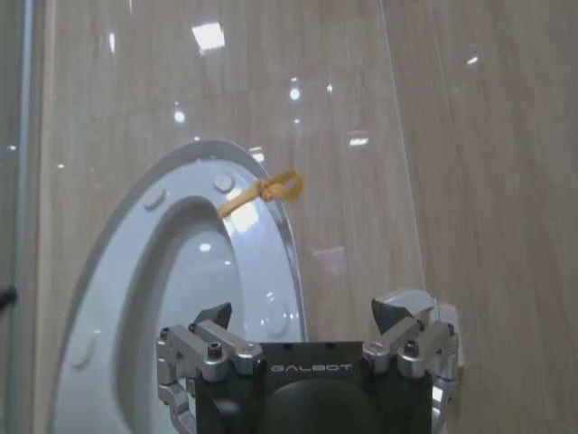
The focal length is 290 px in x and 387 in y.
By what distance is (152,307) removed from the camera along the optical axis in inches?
20.16

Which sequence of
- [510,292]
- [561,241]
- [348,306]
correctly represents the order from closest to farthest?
[561,241], [510,292], [348,306]

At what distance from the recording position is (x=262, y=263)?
0.43 meters

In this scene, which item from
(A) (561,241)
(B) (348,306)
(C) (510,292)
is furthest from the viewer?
(B) (348,306)

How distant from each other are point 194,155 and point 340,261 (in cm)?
38.0

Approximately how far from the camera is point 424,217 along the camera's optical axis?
639 mm

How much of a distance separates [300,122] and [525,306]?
0.58m

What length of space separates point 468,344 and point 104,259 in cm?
62.5

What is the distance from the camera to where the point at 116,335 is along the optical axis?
45.3cm

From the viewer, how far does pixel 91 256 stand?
50.8cm

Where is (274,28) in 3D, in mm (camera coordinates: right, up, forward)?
(-49, 413, 836)

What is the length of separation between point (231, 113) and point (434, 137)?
0.52 m

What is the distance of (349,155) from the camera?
2.493 ft

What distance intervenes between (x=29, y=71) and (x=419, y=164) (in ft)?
3.65

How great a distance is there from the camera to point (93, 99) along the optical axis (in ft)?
2.84

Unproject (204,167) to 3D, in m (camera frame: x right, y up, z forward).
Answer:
(-0.156, 0.073, 0.529)

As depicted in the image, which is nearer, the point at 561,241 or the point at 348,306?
the point at 561,241

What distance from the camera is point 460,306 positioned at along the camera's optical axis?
50.1 cm

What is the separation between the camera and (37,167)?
2.764 ft

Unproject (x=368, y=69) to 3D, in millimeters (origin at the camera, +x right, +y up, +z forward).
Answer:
(207, 308, 789)

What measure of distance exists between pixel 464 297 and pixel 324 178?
15.15 inches

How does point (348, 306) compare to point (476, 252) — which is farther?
point (348, 306)

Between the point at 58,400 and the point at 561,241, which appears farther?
the point at 58,400
